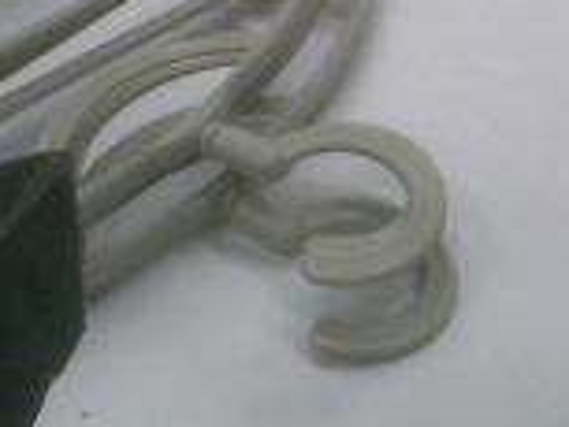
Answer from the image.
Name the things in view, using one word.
Hangers
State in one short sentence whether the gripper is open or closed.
I can't tell from this view whether the gripper is open or closed.
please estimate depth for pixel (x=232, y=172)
Approximately 295 mm
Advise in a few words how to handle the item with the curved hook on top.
Grip one gently by its hook.
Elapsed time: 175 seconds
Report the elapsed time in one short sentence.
The elapsed time is 175 seconds.
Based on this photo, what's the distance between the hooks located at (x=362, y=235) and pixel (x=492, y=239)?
Approximately 45 mm
